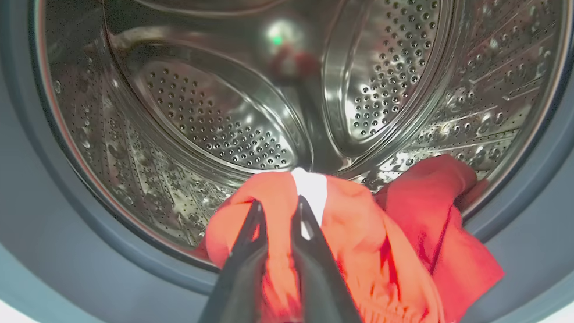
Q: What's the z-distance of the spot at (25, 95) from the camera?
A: 11 cm
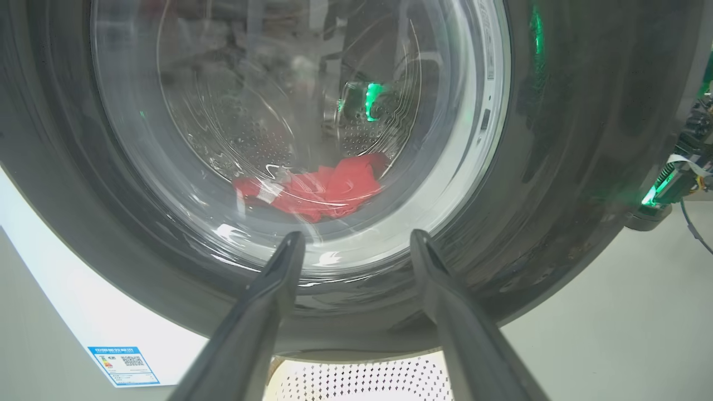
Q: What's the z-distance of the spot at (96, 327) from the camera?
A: 33 cm
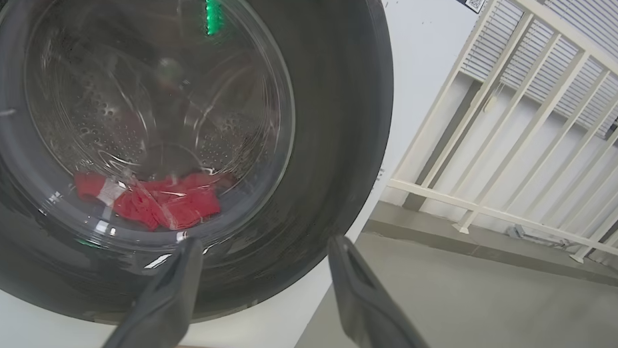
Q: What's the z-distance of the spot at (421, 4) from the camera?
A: 34 cm
